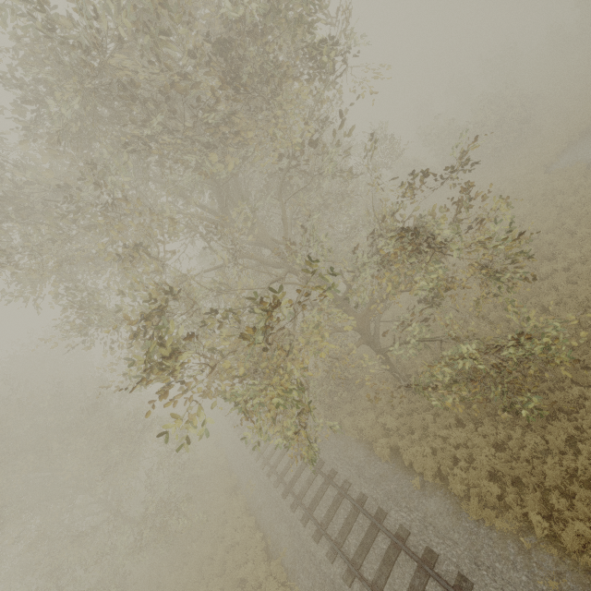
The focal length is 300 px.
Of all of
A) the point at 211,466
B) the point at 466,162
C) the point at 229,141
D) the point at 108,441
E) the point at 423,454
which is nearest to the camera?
the point at 229,141

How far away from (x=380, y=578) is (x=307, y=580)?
10.9 feet

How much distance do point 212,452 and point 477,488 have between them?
1930cm

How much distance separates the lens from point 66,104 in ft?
17.9

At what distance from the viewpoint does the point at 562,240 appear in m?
14.2

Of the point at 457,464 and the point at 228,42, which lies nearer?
the point at 228,42

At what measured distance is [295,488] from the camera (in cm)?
1426

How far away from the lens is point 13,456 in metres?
13.9

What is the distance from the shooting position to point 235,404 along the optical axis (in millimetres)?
6012

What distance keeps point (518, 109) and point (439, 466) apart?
28943 mm

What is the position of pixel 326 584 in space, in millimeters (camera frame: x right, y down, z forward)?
(1082, 10094, 10336)

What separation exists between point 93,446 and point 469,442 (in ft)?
58.6

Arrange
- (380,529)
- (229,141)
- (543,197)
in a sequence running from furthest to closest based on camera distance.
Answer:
(543,197)
(380,529)
(229,141)

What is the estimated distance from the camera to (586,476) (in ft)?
26.8

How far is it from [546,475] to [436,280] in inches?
264

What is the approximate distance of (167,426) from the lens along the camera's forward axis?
5168mm

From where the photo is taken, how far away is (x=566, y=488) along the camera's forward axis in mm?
8250

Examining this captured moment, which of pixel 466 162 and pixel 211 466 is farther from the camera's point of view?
pixel 211 466

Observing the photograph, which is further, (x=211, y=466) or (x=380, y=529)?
(x=211, y=466)

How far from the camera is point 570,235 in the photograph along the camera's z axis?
14477mm

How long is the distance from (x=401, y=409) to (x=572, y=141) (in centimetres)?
2250

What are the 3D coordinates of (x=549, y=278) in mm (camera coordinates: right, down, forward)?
(11676, -784, 13562)

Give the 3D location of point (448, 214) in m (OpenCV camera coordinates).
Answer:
(12.95, -6.84, 25.03)
